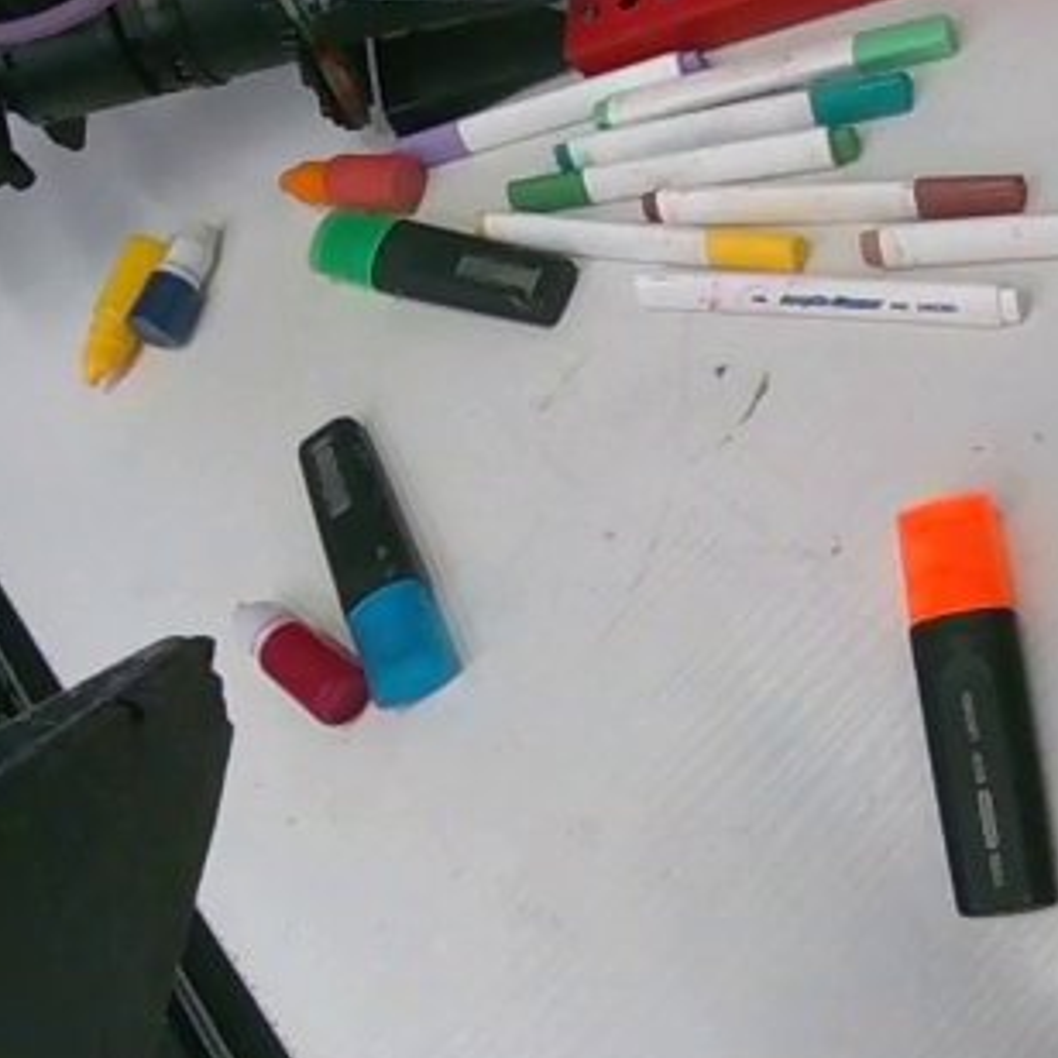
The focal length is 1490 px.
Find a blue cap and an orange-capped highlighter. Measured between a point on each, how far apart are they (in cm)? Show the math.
Blue cap: pixel (396, 623), depth ≈ 45.0 cm
Orange-capped highlighter: pixel (963, 630), depth ≈ 37.3 cm
Offset in the image plane ≈ 15.6 cm
Depth offset = 45.0 − 37.3 = 7.7 cm
Distance = √(offset in the image plane² + depth offset²) = √(15.6² + 7.7²) = 17.4 cm
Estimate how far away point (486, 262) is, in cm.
49.3
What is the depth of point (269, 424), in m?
0.527
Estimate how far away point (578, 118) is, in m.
0.516
